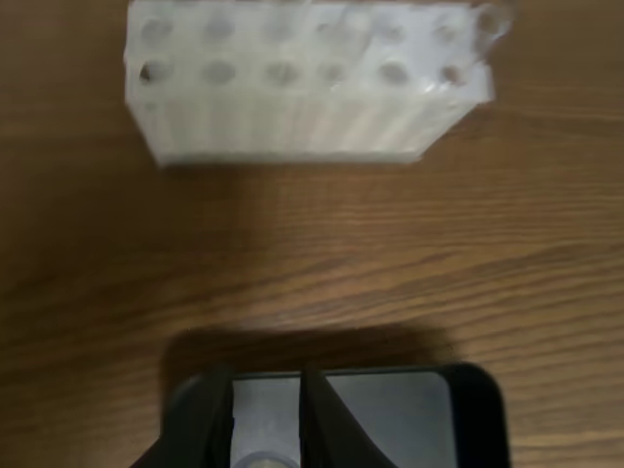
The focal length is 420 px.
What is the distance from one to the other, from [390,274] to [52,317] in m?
0.218

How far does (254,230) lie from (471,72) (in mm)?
153

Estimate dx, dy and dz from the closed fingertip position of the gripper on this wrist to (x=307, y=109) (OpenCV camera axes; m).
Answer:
(0.008, -0.104, 0.136)

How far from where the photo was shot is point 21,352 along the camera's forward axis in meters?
0.234

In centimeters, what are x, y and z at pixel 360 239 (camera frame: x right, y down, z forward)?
(3.2, 0.4, 29.1)

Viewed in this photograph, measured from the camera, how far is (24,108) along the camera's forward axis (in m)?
0.265

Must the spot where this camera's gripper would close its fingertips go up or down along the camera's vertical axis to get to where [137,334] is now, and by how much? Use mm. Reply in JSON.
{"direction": "down", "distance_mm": 27}

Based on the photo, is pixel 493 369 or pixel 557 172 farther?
pixel 557 172

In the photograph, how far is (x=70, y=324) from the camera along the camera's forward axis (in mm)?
243

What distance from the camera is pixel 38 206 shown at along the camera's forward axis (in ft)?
0.832

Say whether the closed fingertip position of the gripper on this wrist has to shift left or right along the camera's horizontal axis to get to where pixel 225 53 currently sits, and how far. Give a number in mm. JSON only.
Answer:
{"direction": "left", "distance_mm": 31}

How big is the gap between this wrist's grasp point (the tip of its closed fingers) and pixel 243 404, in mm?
174

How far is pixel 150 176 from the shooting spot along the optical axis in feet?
0.893

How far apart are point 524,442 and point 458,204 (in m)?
0.159

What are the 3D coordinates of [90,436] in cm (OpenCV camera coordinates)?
(-13.1, 12.0, 23.3)

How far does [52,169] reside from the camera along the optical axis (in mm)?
260

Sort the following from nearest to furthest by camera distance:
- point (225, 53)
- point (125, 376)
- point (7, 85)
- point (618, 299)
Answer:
point (225, 53)
point (125, 376)
point (7, 85)
point (618, 299)

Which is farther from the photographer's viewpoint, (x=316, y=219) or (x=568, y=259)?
(x=568, y=259)

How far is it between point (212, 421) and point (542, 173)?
325 millimetres

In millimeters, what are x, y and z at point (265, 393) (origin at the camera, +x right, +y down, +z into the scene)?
(-29, 98, 257)

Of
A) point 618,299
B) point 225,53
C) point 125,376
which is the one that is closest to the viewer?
point 225,53

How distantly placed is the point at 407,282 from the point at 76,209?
224 mm

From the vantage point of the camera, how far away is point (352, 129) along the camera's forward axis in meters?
0.257

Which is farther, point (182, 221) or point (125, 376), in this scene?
point (182, 221)

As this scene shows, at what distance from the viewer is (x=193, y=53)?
0.655ft

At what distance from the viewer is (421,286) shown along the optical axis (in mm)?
292

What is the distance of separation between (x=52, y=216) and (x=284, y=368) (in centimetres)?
17.8
